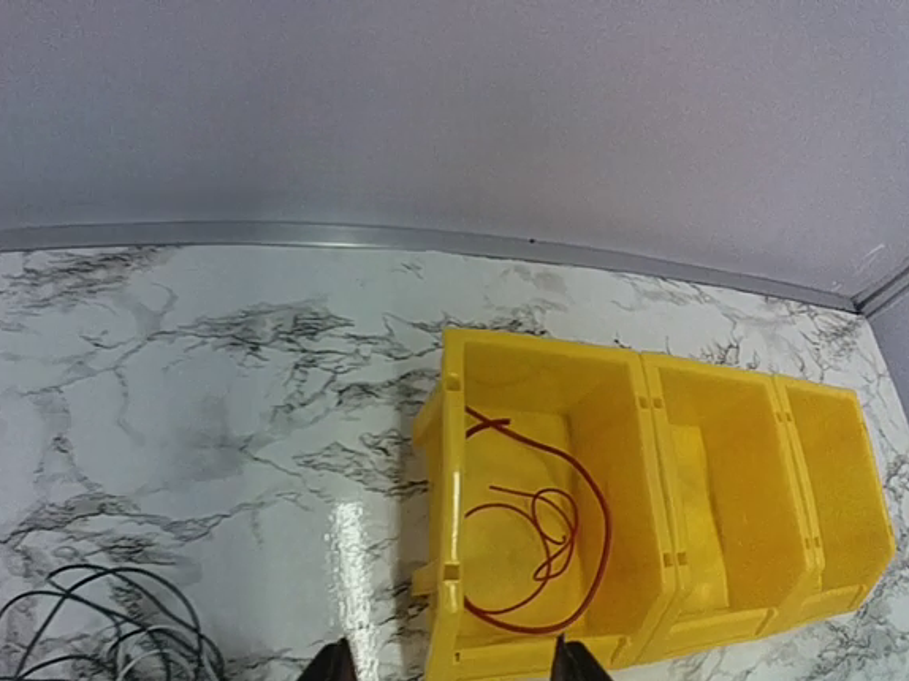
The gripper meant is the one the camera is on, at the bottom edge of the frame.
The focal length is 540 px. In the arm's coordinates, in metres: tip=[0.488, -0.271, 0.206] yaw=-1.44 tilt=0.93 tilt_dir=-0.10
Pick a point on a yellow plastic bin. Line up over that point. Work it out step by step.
Yellow plastic bin: pixel (838, 474)
Where the gripper would land: (349, 648)
Error right in the picture ≈ 0.383 m
Error up in the picture ≈ 0.103 m
Picture right, in the arm's axes = (cos(yaw), sin(yaw)) = (cos(-1.44), sin(-1.44)) = (0.130, -0.991)
Picture up, in the arm's axes = (-sin(yaw), cos(yaw)) = (0.991, 0.130)
Move = error right × picture right + error up × picture up = 0.383 × (0.130, -0.991) + 0.103 × (0.991, 0.130) = (0.152, -0.366) m
Target = tip + move = (0.488, -0.271) + (0.152, -0.366) = (0.640, -0.637) m
Length of the move = √(0.152² + (-0.366)²) = 0.396 m
Already lined up (within 0.02 m)? 0.396 ≥ 0.02, so no
